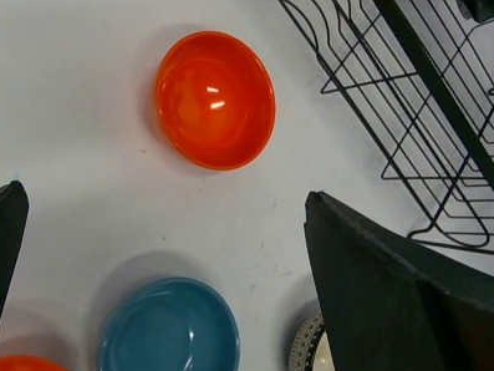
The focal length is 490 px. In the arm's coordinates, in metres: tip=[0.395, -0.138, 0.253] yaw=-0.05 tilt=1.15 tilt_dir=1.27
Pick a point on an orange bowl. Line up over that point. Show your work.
Orange bowl: at (214, 91)
Spot straight below the gripper: (13, 220)
Error right in the picture ≈ 0.152 m
Error up in the picture ≈ 0.114 m
Picture right, in the arm's axes = (cos(yaw), sin(yaw)) = (cos(-0.05), sin(-0.05)) = (0.999, -0.050)
Picture up, in the arm's axes = (-sin(yaw), cos(yaw)) = (0.050, 0.999)
Move = error right * picture right + error up * picture up = 0.152 * (0.999, -0.050) + 0.114 * (0.050, 0.999) = (0.158, 0.106) m
Goal = tip + move = (0.395, -0.138) + (0.158, 0.106) = (0.553, -0.032) m
Distance to move = sqrt(0.158^2 + 0.106^2) = 0.190 m
Already lined up (within 0.02 m)? 0.190 >= 0.02, so no
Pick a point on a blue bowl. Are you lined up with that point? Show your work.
Blue bowl: at (169, 356)
Spot straight below the gripper: (13, 220)
Error right in the picture ≈ 0.130 m
Error up in the picture ≈ -0.105 m
Picture right, in the arm's axes = (cos(yaw), sin(yaw)) = (cos(-0.05), sin(-0.05)) = (0.999, -0.050)
Picture up, in the arm's axes = (-sin(yaw), cos(yaw)) = (0.050, 0.999)
Move = error right * picture right + error up * picture up = 0.130 * (0.999, -0.050) + (-0.105) * (0.050, 0.999) = (0.125, -0.111) m
Goal = tip + move = (0.395, -0.138) + (0.125, -0.111) = (0.520, -0.249) m
Distance to move = sqrt(0.125^2 + (-0.111)^2) = 0.167 m
Lined up (within 0.02 m)? 0.167 >= 0.02, so no
